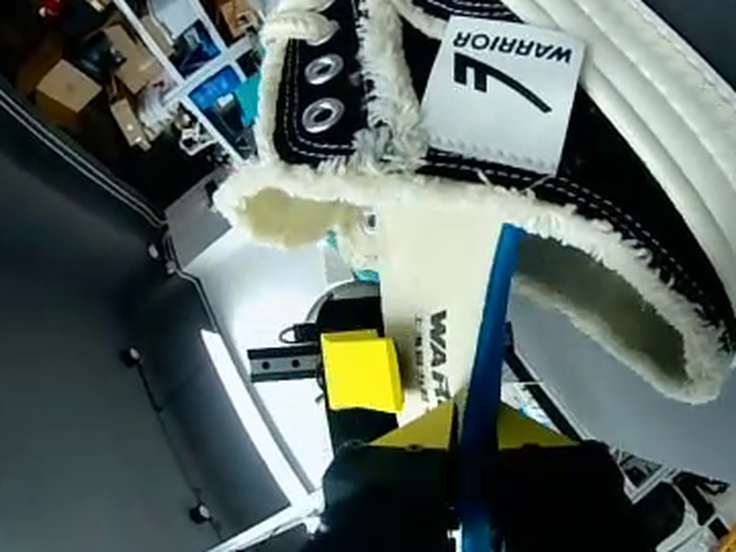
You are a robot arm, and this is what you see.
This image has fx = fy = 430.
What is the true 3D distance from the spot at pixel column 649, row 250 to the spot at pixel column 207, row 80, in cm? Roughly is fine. 326cm
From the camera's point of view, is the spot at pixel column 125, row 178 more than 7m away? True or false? False
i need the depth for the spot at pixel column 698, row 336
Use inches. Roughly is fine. 3in
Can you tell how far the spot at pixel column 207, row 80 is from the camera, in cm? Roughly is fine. 275cm
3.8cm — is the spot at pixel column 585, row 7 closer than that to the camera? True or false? False
